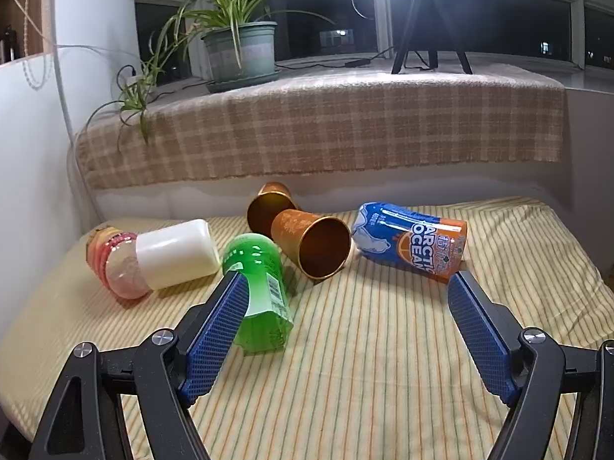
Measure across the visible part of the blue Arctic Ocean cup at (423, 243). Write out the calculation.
Real span ≈ 12.3 cm
Edge pixels: (352, 226), (463, 254)
Span in pixels = sqrt((463 - 352)^2 + (254 - 226)^2) = 114 px
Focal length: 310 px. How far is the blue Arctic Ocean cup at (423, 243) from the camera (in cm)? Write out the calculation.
Depth = focal length * real span / span in pixels = 310 * 12.3 / 114 = 33.4 cm
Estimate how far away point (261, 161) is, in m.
0.454
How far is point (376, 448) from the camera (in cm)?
16.1
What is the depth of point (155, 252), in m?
0.297
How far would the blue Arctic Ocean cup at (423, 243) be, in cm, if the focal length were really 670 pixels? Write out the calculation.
Depth = focal length * real span / span in pixels = 670 * 12.3 / 114 = 72.3 cm
